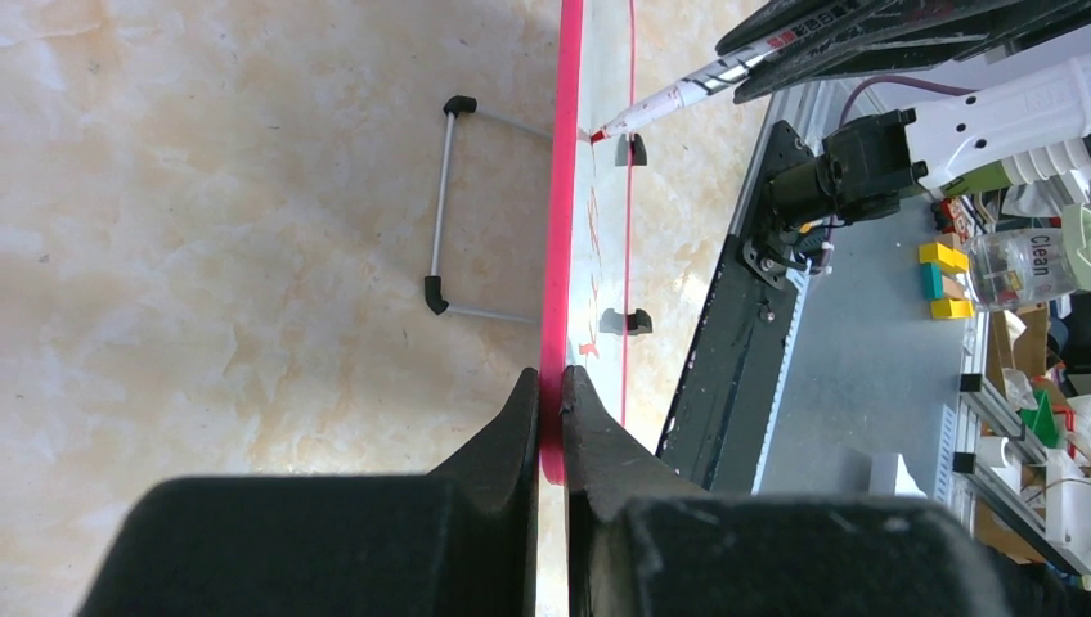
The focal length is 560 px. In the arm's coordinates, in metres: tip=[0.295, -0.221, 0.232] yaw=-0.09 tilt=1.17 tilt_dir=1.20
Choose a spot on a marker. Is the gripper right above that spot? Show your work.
Marker: at (714, 77)
Spot straight below the gripper: (359, 408)
Offset right in the image ~ 0.055 m
Offset up in the image ~ 0.104 m
Image right, in the arm's axes = (cos(yaw), sin(yaw)) = (cos(-0.09), sin(-0.09)) = (0.996, -0.090)
Image up, in the arm's axes = (-sin(yaw), cos(yaw)) = (0.090, 0.996)
Move = offset right * image right + offset up * image up = 0.055 * (0.996, -0.090) + 0.104 * (0.090, 0.996) = (0.064, 0.099) m
Target = tip + move = (0.295, -0.221) + (0.064, 0.099) = (0.359, -0.122) m
Length of the move = sqrt(0.064**2 + 0.099**2) = 0.118 m
Lined up (within 0.02 m)? 0.118 >= 0.02, so no
